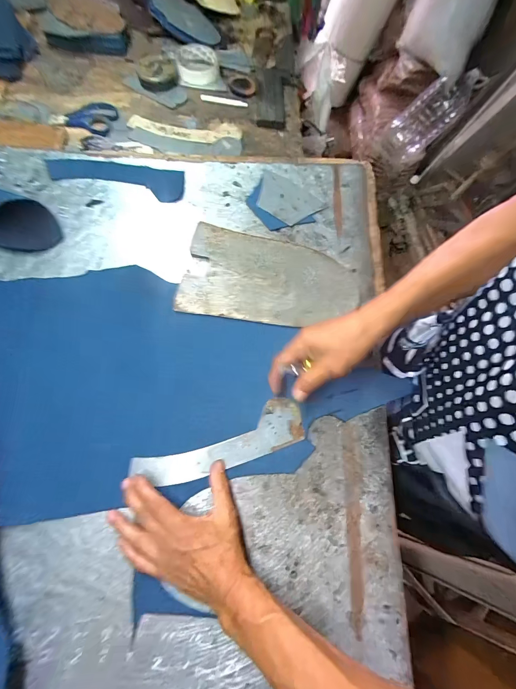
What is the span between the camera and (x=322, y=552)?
364 mm

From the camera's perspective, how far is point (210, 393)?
42.2 centimetres

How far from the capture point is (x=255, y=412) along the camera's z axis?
41.1 centimetres

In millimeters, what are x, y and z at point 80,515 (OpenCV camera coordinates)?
(-207, 199, 359)

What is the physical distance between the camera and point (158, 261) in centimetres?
46.1

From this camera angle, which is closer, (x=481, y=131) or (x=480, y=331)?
(x=480, y=331)

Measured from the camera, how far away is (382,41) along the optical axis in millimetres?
1543

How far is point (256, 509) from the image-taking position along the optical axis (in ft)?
1.234

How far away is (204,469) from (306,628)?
182 mm

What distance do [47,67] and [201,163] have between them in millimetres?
402

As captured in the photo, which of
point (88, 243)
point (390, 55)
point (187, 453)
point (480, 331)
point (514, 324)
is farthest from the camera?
point (390, 55)

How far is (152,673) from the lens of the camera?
1.048 feet

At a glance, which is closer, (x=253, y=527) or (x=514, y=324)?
(x=514, y=324)

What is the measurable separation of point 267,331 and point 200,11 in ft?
2.645

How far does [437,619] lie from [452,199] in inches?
70.11

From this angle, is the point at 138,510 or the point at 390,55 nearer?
the point at 138,510

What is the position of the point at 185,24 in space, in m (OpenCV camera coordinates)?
(-0.161, -0.706, 0.681)

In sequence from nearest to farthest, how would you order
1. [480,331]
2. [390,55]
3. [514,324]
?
1. [514,324]
2. [480,331]
3. [390,55]

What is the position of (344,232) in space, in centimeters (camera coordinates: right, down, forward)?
(14.0, -18.2, 49.8)

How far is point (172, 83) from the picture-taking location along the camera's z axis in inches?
24.04

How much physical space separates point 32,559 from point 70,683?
0.409 ft

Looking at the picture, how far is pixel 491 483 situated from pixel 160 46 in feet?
3.137

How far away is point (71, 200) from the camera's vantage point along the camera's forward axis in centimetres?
49.6
